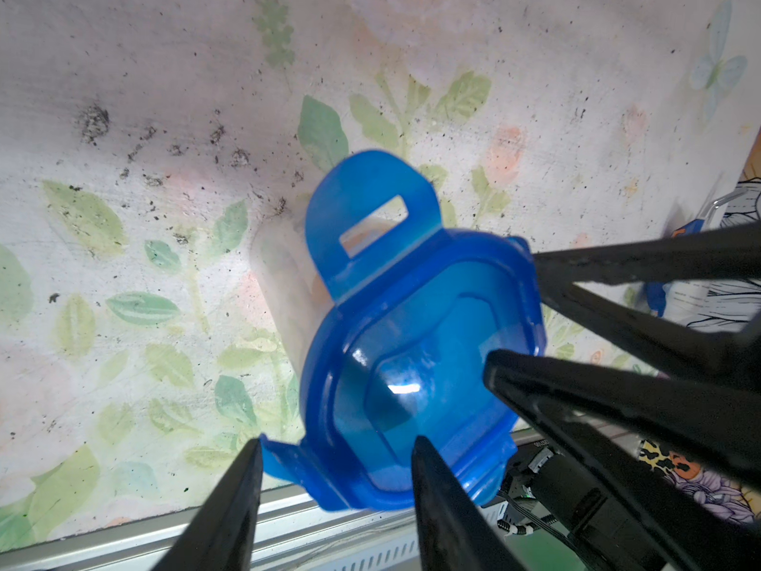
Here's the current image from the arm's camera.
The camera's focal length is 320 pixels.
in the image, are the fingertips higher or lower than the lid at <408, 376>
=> lower
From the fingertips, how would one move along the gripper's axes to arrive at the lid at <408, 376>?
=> right 21 mm; up 17 mm; forward 14 mm
